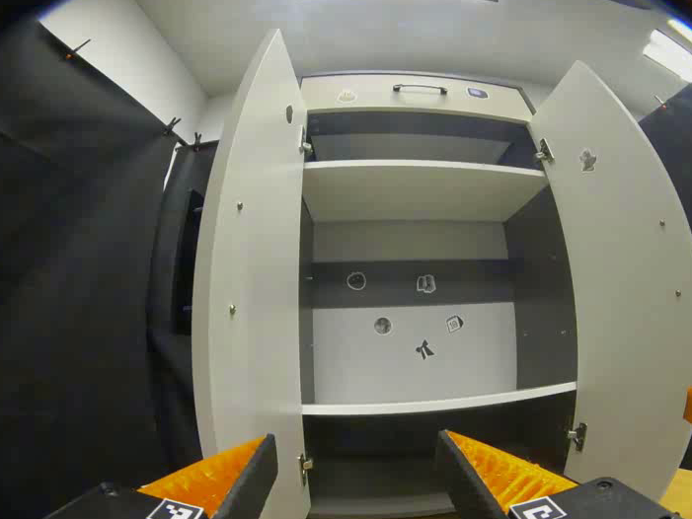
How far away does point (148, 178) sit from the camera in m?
0.917

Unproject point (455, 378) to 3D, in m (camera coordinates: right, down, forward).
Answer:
(0.261, 0.316, 0.667)

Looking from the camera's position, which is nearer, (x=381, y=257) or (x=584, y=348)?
(x=584, y=348)

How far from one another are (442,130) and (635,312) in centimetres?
58.6

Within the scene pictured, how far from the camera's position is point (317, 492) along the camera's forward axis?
406 millimetres

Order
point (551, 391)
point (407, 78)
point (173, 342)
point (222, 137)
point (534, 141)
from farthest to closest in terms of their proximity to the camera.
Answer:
point (173, 342)
point (407, 78)
point (534, 141)
point (551, 391)
point (222, 137)

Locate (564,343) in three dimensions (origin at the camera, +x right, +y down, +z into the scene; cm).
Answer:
(40.8, 16.5, 46.6)

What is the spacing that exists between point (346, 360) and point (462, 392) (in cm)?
29.6

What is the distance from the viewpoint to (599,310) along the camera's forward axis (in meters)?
0.370

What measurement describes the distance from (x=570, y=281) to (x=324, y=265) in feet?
1.765

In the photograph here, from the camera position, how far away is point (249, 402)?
0.245 meters

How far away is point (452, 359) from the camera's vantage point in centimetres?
68.0

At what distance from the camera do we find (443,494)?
0.368 m

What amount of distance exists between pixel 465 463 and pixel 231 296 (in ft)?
0.700

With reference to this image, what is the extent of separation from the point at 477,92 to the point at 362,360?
80.4 cm

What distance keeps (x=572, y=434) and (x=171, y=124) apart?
1589 millimetres

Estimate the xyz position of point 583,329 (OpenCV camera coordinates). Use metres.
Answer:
(0.398, 0.117, 0.406)

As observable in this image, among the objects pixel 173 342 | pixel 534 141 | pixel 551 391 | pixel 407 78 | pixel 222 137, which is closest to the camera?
pixel 222 137

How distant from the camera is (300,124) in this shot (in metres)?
0.553

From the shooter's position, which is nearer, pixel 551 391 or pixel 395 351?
pixel 551 391

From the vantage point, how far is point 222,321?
0.723ft

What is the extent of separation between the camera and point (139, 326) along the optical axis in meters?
0.794

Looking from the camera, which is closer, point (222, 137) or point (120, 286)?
point (222, 137)
